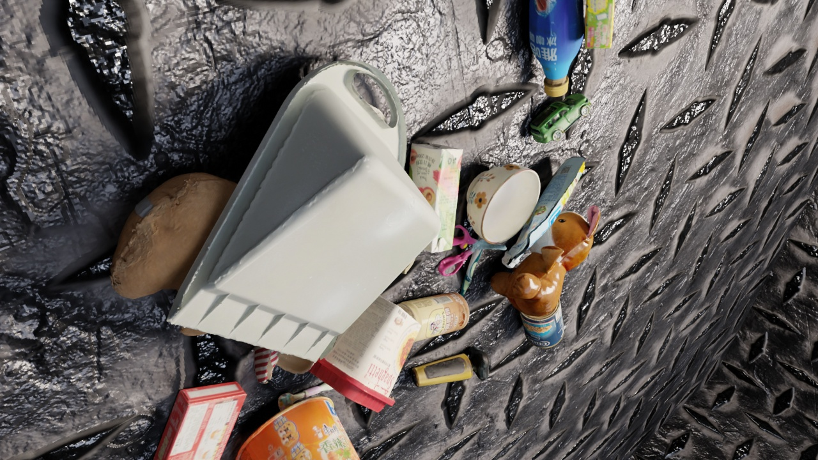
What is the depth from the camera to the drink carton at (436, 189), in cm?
69.4
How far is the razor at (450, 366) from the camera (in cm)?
99.1
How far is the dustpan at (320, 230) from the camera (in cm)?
56.8
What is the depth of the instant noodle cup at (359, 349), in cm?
74.6
